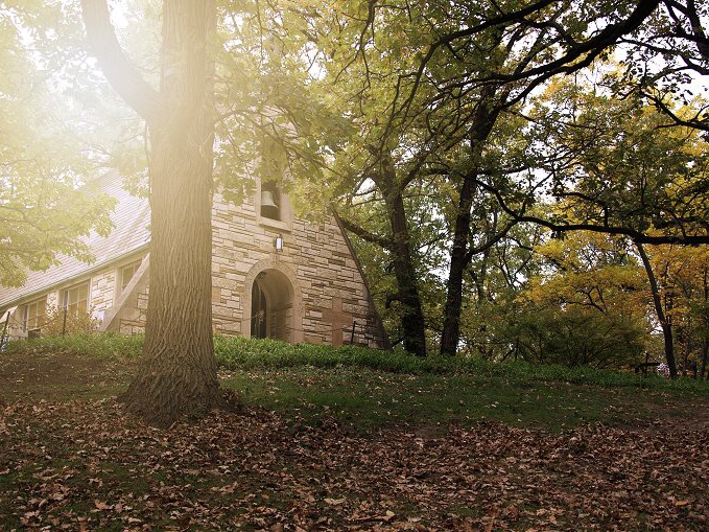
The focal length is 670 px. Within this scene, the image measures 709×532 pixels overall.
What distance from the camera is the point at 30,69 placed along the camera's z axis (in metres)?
15.7

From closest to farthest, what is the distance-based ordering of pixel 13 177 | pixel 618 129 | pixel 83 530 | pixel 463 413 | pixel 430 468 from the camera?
pixel 83 530 < pixel 430 468 < pixel 463 413 < pixel 618 129 < pixel 13 177

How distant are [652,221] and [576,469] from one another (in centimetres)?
567

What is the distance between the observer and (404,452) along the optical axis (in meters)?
8.40

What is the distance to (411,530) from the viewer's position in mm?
5833

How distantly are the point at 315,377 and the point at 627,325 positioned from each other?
914 centimetres

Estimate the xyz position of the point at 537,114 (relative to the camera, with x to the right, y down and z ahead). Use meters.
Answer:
(4.92, -4.08, 18.00)

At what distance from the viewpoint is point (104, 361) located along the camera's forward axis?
41.9 ft

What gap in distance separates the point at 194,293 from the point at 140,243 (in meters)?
10.3

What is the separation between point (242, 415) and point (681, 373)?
2296cm

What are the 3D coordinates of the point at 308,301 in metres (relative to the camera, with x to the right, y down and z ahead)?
(-1.26, 0.98, 18.54)

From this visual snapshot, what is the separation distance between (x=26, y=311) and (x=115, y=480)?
20.6 metres

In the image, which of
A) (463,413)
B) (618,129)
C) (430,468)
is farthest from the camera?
(618,129)

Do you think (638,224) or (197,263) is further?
(638,224)

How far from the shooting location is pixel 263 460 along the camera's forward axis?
7.38m

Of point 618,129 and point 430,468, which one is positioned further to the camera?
point 618,129

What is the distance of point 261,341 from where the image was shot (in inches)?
608

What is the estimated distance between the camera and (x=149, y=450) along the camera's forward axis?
7.20 m

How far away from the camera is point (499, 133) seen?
15175 mm

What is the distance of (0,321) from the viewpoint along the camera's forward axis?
24.9 m

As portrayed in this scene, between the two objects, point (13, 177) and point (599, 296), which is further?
point (599, 296)

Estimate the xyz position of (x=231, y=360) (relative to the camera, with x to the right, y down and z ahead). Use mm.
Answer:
(-2388, 1823, 13108)

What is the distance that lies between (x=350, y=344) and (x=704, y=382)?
910 centimetres
